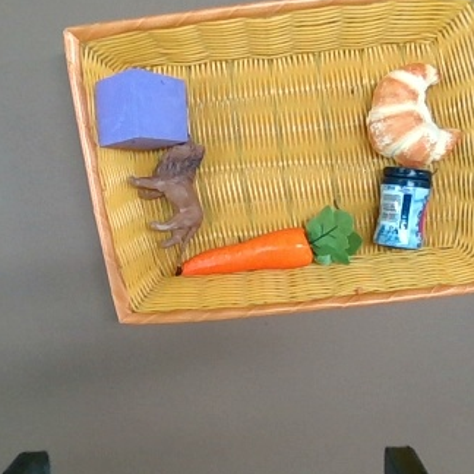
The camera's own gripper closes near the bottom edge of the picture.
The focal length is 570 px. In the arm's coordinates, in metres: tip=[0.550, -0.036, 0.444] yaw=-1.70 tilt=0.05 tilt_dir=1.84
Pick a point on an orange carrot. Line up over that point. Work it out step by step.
Orange carrot: at (286, 247)
Where the gripper would land: (261, 254)
Offset right in the image ≈ 0.024 m
Offset up in the image ≈ 0.007 m
Image right, in the arm's axes = (cos(yaw), sin(yaw)) = (cos(-1.70), sin(-1.70)) = (-0.129, -0.992)
Image up, in the arm's axes = (-sin(yaw), cos(yaw)) = (0.992, -0.129)
Move = offset right × image right + offset up × image up = 0.024 × (-0.129, -0.992) + 0.007 × (0.992, -0.129) = (0.004, -0.025) m
Target = tip + move = (0.550, -0.036) + (0.004, -0.025) = (0.554, -0.061) m
Length of the move = √(0.004² + (-0.025)²) = 0.025 m
Already lined up (within 0.02 m)? 0.025 ≥ 0.02, so no
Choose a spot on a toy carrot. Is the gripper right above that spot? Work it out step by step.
Toy carrot: at (331, 240)
Where the gripper would land: (261, 254)
Offset right in the image ≈ 0.070 m
Offset up in the image ≈ 0.015 m
Image right, in the arm's axes = (cos(yaw), sin(yaw)) = (cos(-1.70), sin(-1.70)) = (-0.129, -0.992)
Image up, in the arm's axes = (-sin(yaw), cos(yaw)) = (0.992, -0.129)
Move = offset right × image right + offset up × image up = 0.070 × (-0.129, -0.992) + 0.015 × (0.992, -0.129) = (0.006, -0.071) m
Target = tip + move = (0.550, -0.036) + (0.006, -0.071) = (0.556, -0.107) m
Length of the move = √(0.006² + (-0.071)²) = 0.071 m
Lined up (within 0.02 m)? 0.071 ≥ 0.02, so no
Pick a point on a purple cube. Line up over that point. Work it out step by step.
Purple cube: at (139, 103)
Where the gripper would land: (261, 254)
Offset right in the image ≈ -0.105 m
Offset up in the image ≈ 0.145 m
Image right, in the arm's axes = (cos(yaw), sin(yaw)) = (cos(-1.70), sin(-1.70)) = (-0.129, -0.992)
Image up, in the arm's axes = (-sin(yaw), cos(yaw)) = (0.992, -0.129)
Move = offset right × image right + offset up × image up = -0.105 × (-0.129, -0.992) + 0.145 × (0.992, -0.129) = (0.157, 0.085) m
Target = tip + move = (0.550, -0.036) + (0.157, 0.085) = (0.707, 0.049) m
Length of the move = √(0.157² + 0.085²) = 0.179 m
Already lined up (within 0.02 m)? 0.179 ≥ 0.02, so no
